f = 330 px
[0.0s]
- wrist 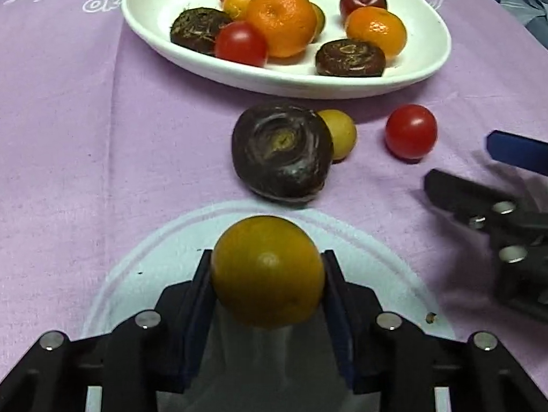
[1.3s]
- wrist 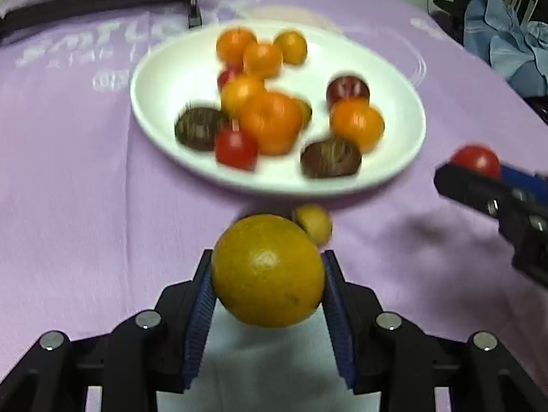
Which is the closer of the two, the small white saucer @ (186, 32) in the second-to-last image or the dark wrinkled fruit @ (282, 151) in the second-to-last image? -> dark wrinkled fruit
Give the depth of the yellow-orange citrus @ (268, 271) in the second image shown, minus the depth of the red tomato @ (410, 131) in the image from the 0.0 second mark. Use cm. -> -6.4
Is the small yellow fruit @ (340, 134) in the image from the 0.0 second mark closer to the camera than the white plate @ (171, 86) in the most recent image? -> yes
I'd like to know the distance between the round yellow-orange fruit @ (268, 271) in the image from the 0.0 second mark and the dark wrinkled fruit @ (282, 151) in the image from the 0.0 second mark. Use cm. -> 5.7
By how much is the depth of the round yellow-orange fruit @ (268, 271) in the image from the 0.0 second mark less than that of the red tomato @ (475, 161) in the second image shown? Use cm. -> 4.8
